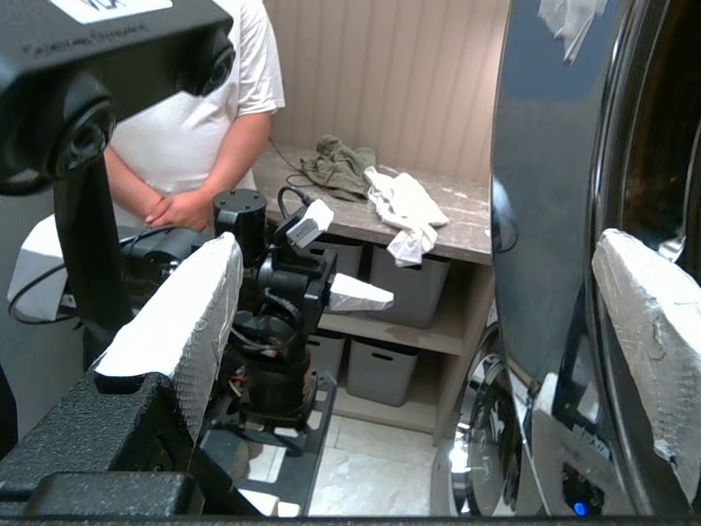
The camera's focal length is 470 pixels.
- Point to the counter, then give the depth in feet.
- (466, 242), 4ft
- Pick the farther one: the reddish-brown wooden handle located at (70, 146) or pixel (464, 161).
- I'd need a view that shows the reddish-brown wooden handle, and this one doesn't.
- Quick one: pixel (374, 36) nearer the lens than pixel (237, 421)?
- no
- Give the pixel coordinates of a person.
- (196, 146)
